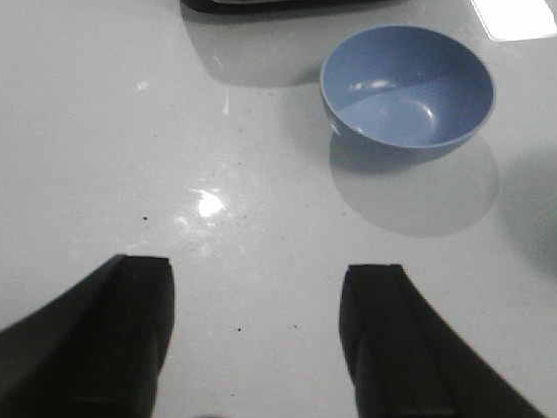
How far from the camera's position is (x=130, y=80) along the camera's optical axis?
467mm

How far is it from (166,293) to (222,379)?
9.56 inches

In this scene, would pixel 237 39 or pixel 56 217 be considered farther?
pixel 237 39

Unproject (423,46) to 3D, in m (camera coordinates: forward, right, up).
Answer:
(0.431, 0.126, 0.142)

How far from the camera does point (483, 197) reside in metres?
0.402

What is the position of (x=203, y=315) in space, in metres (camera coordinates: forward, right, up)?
(0.354, -0.053, -0.074)

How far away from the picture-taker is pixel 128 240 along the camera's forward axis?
0.382 m

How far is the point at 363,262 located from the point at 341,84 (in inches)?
6.27

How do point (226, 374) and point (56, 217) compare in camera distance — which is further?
point (56, 217)

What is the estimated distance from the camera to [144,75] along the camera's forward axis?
1.542 feet

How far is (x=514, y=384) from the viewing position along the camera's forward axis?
0.333 metres

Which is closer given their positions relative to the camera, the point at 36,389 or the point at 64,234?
the point at 36,389

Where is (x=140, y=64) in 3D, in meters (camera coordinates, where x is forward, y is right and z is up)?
(0.478, -0.135, 0.142)

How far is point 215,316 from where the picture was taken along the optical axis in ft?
1.160

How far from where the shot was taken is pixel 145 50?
1.601 ft

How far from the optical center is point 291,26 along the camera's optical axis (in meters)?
0.508

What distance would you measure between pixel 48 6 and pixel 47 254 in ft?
0.987

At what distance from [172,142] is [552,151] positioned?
321 millimetres

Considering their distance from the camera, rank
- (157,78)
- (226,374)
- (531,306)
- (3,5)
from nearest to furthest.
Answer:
(226,374)
(531,306)
(157,78)
(3,5)

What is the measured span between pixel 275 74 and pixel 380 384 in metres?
0.423

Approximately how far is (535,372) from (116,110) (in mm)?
387

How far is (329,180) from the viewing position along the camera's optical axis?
411 mm

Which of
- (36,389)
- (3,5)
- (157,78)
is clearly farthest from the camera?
(3,5)
